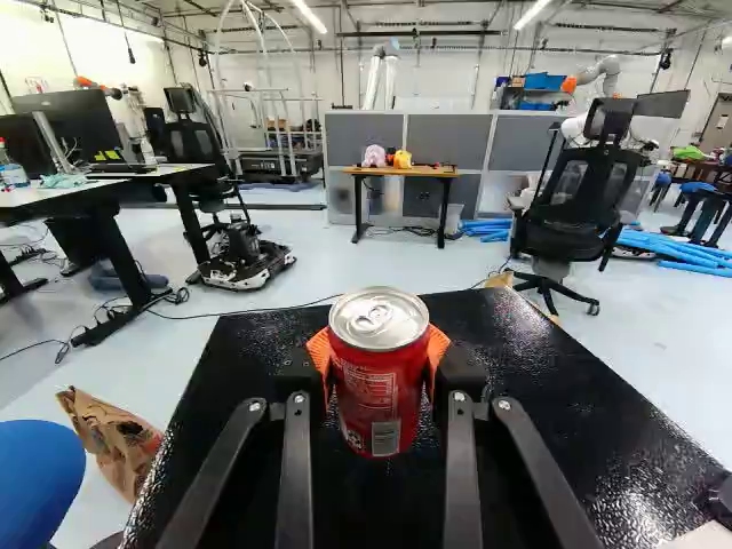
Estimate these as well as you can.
depth of the point at (454,29)
Give it in m. No need to be exact. Number only.

5.7

Which has the lower depth value, the point at (82,308) or the point at (581,420)?

point at (581,420)

From where the camera sits, does the point at (420,187) lie nearer than the point at (454,65)? Yes or no?

Yes

Give me the range from the camera to the point at (655,200). Give it in m. No need to be exact. Number only.

4.4

Quick one: depth of the point at (117,193) in m? No need to be exact. Number only.

1.3

